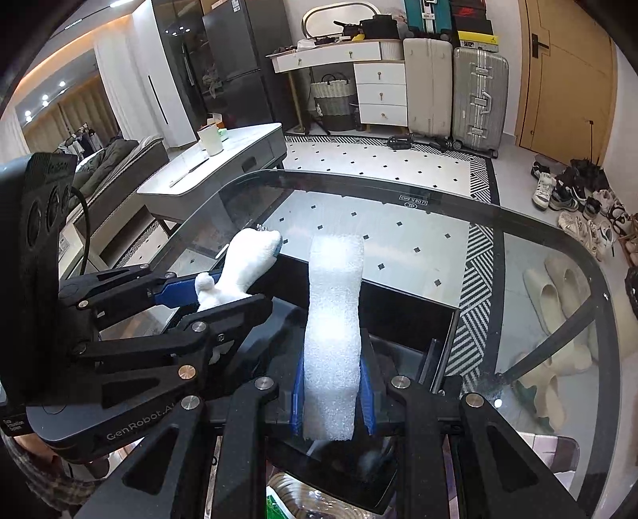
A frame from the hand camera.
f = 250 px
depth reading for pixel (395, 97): 1.2 m
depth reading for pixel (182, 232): 0.4 m
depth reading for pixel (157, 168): 1.3 m
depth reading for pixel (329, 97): 1.5 m
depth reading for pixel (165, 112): 2.0 m
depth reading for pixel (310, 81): 1.7 m
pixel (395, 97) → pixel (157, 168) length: 1.7 m
